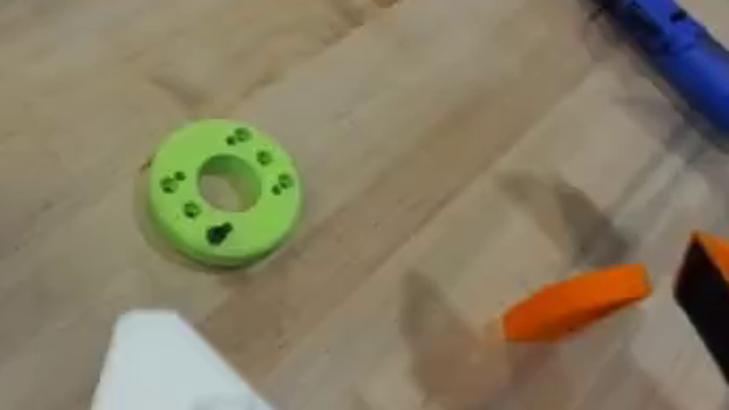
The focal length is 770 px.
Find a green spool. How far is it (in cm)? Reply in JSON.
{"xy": [224, 238], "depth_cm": 42.4}
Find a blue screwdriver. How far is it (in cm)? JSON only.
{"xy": [700, 69], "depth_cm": 60.8}
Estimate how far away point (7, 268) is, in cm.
40.0
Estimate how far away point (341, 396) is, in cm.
43.0
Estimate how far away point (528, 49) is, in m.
0.602
